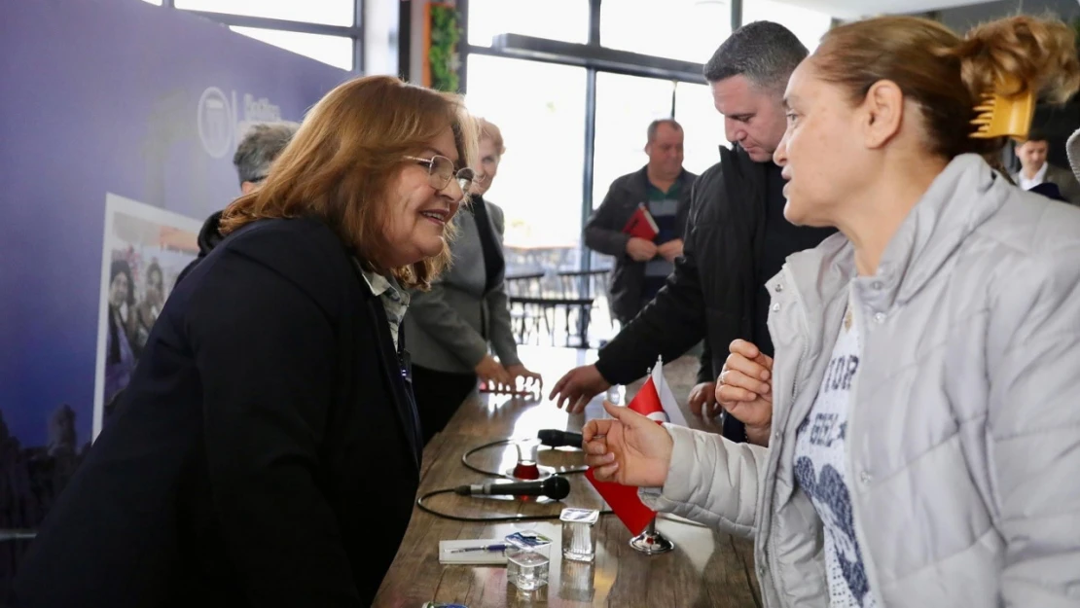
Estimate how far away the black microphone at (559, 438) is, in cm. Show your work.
Edges: (537, 438), (582, 439)
True size across the view ≈ 11.3 cm
Apparent size = √((582 − 537)² + (439 − 438)²) = 45 px
Focal length ≈ 950 px
Depth = focal length × true size ÷ apparent size = 950 × 11.3 ÷ 45 = 238.6 cm
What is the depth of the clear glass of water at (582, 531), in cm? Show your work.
Edges: (579, 508), (579, 562)
True size across the view ≈ 9.5 cm
Apparent size = 562 − 508 = 54 px
Depth = focal length × true size ÷ apparent size = 950 × 9.5 ÷ 54 = 167.1 cm
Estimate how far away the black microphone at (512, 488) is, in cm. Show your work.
Edges: (456, 488), (570, 488)
True size across the view ≈ 23.3 cm
Apparent size = 570 − 456 = 114 px
Depth = focal length × true size ÷ apparent size = 950 × 23.3 ÷ 114 = 194.2 cm
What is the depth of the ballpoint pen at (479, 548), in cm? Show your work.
Edges: (451, 549), (506, 547)
True size across the view ≈ 9.4 cm
Apparent size = √((506 − 451)² + (549 − 547)²) = 55 px
Depth = focal length × true size ÷ apparent size = 950 × 9.4 ÷ 55 = 162.4 cm
